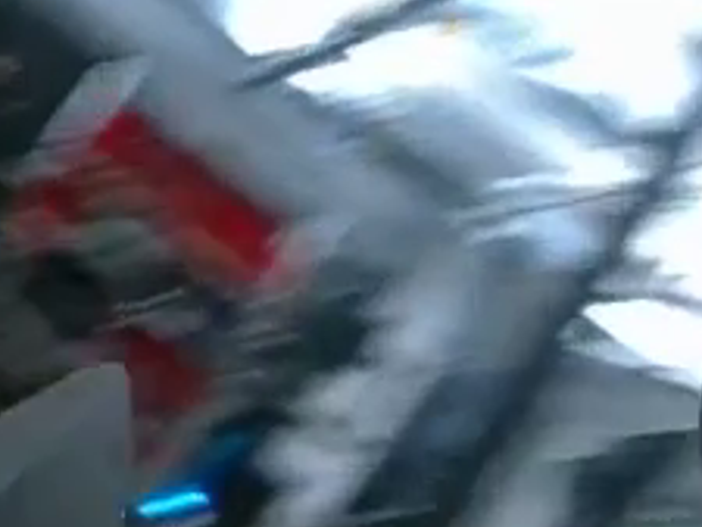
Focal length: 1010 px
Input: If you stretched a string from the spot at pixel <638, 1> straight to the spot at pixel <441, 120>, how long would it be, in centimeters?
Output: 81.1 centimeters
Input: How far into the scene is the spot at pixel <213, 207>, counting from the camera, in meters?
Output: 3.706 meters
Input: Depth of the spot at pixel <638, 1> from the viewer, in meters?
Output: 3.462 meters
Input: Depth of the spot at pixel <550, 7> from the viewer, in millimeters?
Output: 3570 millimeters
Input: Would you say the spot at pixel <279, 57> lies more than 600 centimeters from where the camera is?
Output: No
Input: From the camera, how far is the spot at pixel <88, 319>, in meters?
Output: 0.634 meters
